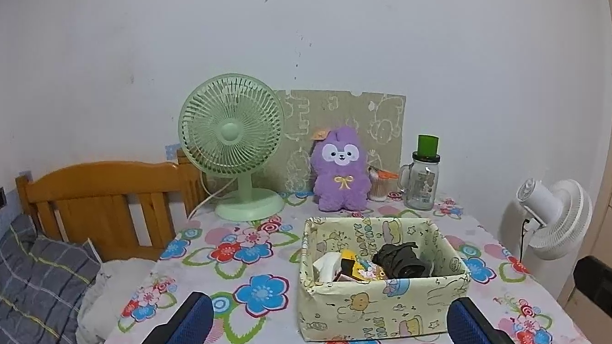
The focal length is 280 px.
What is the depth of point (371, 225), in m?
0.41
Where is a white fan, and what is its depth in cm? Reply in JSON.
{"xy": [560, 207], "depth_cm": 66.8}
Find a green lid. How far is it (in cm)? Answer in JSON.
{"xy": [426, 143], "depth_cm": 63.3}
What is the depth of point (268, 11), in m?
0.58
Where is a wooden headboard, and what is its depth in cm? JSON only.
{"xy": [90, 194], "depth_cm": 68.7}
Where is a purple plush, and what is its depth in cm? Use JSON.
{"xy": [339, 157], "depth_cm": 66.6}
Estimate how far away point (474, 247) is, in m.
0.53
